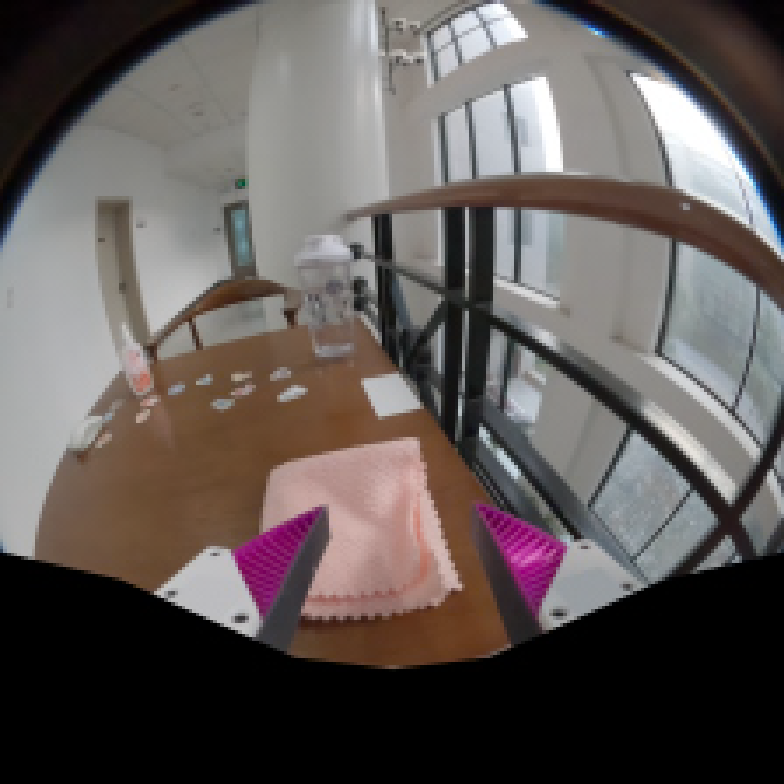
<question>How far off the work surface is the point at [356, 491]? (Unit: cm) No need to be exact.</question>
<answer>It's 3 cm up.</answer>
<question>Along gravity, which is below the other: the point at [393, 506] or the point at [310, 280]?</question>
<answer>It's the point at [393, 506].</answer>
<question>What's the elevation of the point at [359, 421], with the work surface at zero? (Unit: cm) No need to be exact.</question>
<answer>Its height is 0 cm.</answer>
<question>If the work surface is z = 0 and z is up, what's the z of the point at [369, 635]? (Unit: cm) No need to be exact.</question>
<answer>Its height is 0 cm.</answer>
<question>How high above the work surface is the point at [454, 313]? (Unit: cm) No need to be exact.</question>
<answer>Its height is 4 cm.</answer>
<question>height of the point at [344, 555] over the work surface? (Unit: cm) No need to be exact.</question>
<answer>Its height is 2 cm.</answer>
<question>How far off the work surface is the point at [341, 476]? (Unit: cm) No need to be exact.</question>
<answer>Its height is 3 cm.</answer>
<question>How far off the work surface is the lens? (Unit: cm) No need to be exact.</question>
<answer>It's 22 cm up.</answer>
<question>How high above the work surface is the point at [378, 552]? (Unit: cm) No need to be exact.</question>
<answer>Its height is 2 cm.</answer>
